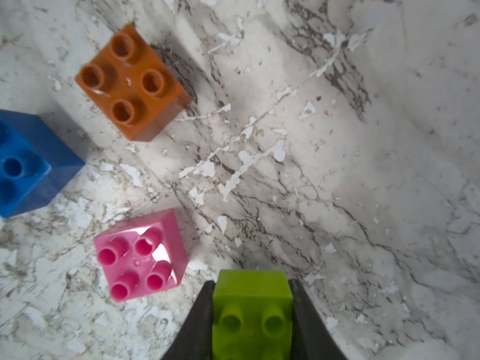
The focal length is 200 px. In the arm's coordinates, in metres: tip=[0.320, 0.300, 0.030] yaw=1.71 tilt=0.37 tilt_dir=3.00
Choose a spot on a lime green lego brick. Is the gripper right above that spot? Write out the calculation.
Lime green lego brick: pixel (251, 299)
Spot straight below the gripper: (248, 294)
Gap right in the image ≈ 0.000 m
Gap up in the image ≈ 0.011 m, after correcting for the viewing angle (in raw pixels, the point is below the landing spot)
Image right, in the arm's axes = (cos(yaw), sin(yaw)) = (cos(1.71), sin(1.71)) = (-0.139, 0.990)
Image up, in the arm's axes = (-sin(yaw), cos(yaw)) = (-0.990, -0.139)
Move = gap right * image right + gap up * image up = 0.000 * (-0.139, 0.990) + 0.011 * (-0.990, -0.139) = (-0.011, -0.002) m
New position = tip + move = (0.320, 0.300) + (-0.011, -0.002) = (0.309, 0.298) m
Distance to move = sqrt((-0.011)^2 + (-0.002)^2) = 0.011 m
Lined up (within 0.02 m)? 0.011 < 0.02, so yes
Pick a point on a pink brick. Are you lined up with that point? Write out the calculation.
Pink brick: pixel (141, 253)
Spot straight below the gripper: (248, 294)
Gap right in the image ≈ -0.047 m
Gap up in the image ≈ 0.020 m
Image right, in the arm's axes = (cos(yaw), sin(yaw)) = (cos(1.71), sin(1.71)) = (-0.139, 0.990)
Image up, in the arm's axes = (-sin(yaw), cos(yaw)) = (-0.990, -0.139)
Move = gap right * image right + gap up * image up = -0.047 * (-0.139, 0.990) + 0.020 * (-0.990, -0.139) = (-0.013, -0.049) m
New position = tip + move = (0.320, 0.300) + (-0.013, -0.049) = (0.307, 0.251) m
Distance to move = sqrt((-0.013)^2 + (-0.049)^2) = 0.051 m
Lined up (within 0.02 m)? 0.051 >= 0.02, so no
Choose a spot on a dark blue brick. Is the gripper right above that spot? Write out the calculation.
Dark blue brick: pixel (10, 162)
Spot straight below the gripper: (248, 294)
Gap right in the image ≈ -0.096 m
Gap up in the image ≈ 0.057 m
Image right, in the arm's axes = (cos(yaw), sin(yaw)) = (cos(1.71), sin(1.71)) = (-0.139, 0.990)
Image up, in the arm's axes = (-sin(yaw), cos(yaw)) = (-0.990, -0.139)
Move = gap right * image right + gap up * image up = -0.096 * (-0.139, 0.990) + 0.057 * (-0.990, -0.139) = (-0.043, -0.103) m
New position = tip + move = (0.320, 0.300) + (-0.043, -0.103) = (0.277, 0.197) m
Distance to move = sqrt((-0.043)^2 + (-0.103)^2) = 0.112 m
Lined up (within 0.02 m)? 0.112 >= 0.02, so no
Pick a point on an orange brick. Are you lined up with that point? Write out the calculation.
Orange brick: pixel (131, 82)
Spot straight below the gripper: (248, 294)
Gap right in the image ≈ -0.048 m
Gap up in the image ≈ 0.088 m
Image right, in the arm's axes = (cos(yaw), sin(yaw)) = (cos(1.71), sin(1.71)) = (-0.139, 0.990)
Image up, in the arm's axes = (-sin(yaw), cos(yaw)) = (-0.990, -0.139)
Move = gap right * image right + gap up * image up = -0.048 * (-0.139, 0.990) + 0.088 * (-0.990, -0.139) = (-0.080, -0.060) m
New position = tip + move = (0.320, 0.300) + (-0.080, -0.060) = (0.240, 0.240) m
Distance to move = sqrt((-0.080)^2 + (-0.060)^2) = 0.100 m
Lined up (within 0.02 m)? 0.100 >= 0.02, so no
